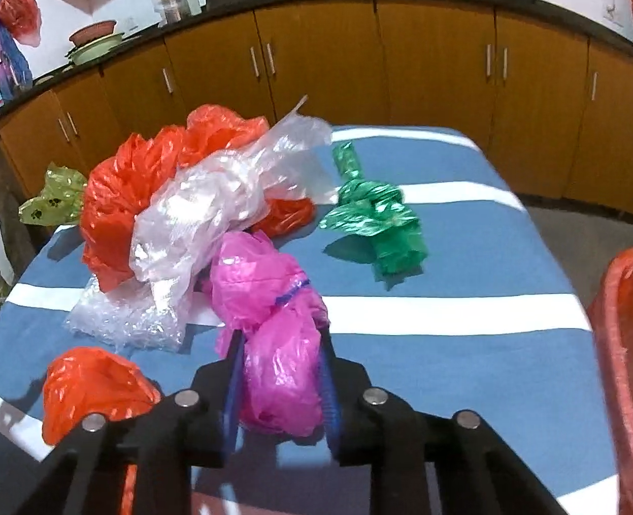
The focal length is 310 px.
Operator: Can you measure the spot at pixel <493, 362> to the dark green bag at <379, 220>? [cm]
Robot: It comes to 11.4 cm.
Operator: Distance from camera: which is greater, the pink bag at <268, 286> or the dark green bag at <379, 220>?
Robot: It would be the dark green bag.
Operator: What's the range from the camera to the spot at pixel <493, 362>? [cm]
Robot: About 14.8 cm from the camera.
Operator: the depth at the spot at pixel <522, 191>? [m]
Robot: The depth is 0.993 m.
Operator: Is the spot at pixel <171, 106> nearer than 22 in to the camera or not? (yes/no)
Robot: no
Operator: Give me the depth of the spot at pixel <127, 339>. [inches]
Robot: Roughly 7.0 in from the viewpoint.
